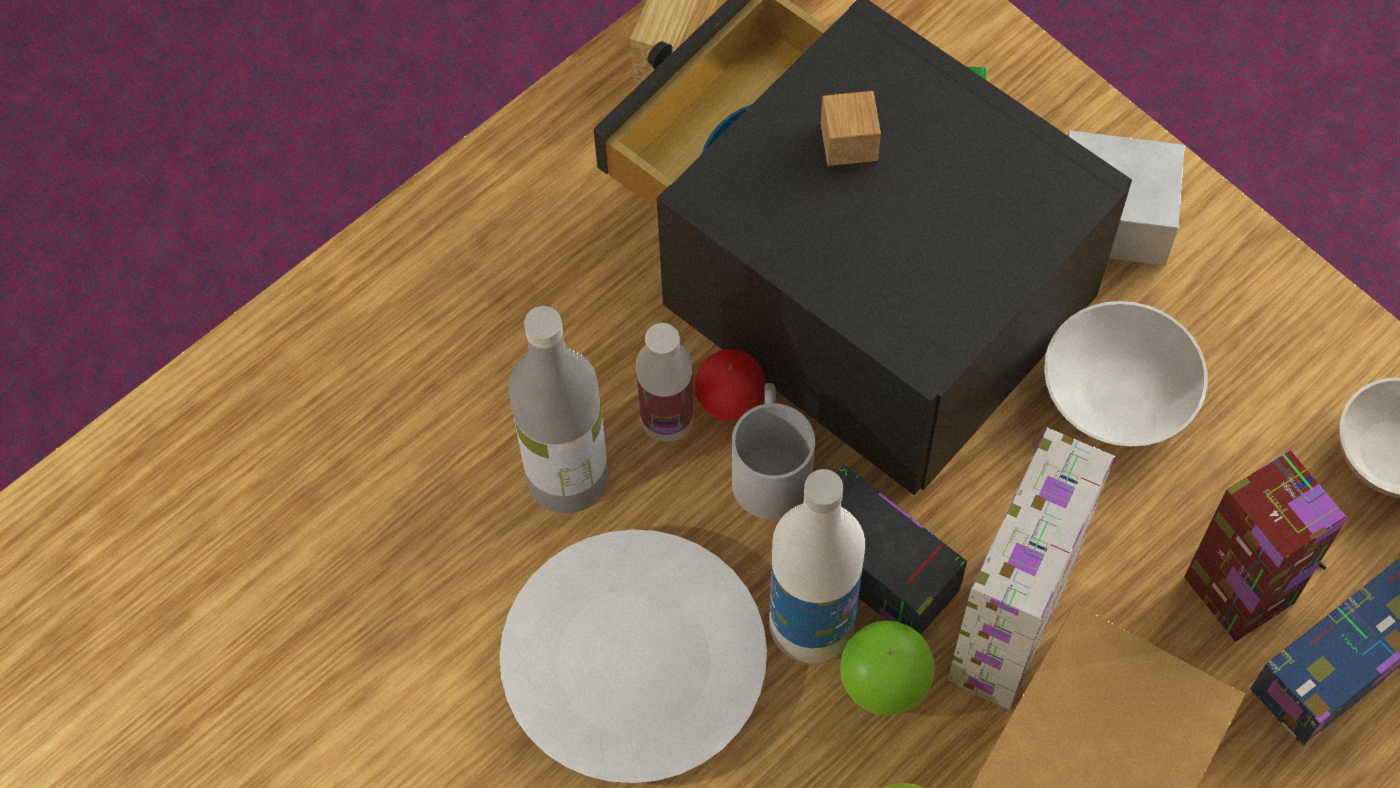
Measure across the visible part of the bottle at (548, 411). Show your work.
True size ≈ 7.4 cm
Edge pixels: (514, 418), (599, 401)
Size in the image = √((599 - 514)² + (418 - 401)²) = 87 px
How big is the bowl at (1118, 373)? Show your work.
True size ≈ 14.8 cm
Edge pixels: (1045, 373), (1206, 373)
Size in the image = 1206 - 1045 = 161 px
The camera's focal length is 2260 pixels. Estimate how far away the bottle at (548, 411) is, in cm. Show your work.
Distance = focal length × true size / size in the image = 2260 × 7.4 / 87 = 192.2 cm
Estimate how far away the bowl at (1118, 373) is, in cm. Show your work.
Distance = focal length × true size / size in the image = 2260 × 14.8 / 161 = 207.8 cm
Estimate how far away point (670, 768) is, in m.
1.94
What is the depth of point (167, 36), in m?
3.44
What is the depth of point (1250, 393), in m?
2.11
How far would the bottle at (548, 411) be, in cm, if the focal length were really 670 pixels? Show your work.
Distance = focal length × true size / size in the image = 670 × 7.4 / 87 = 57.0 cm
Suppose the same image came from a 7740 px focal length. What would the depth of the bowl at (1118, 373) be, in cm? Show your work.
Distance = focal length × true size / size in the image = 7740 × 14.8 / 161 = 711.5 cm
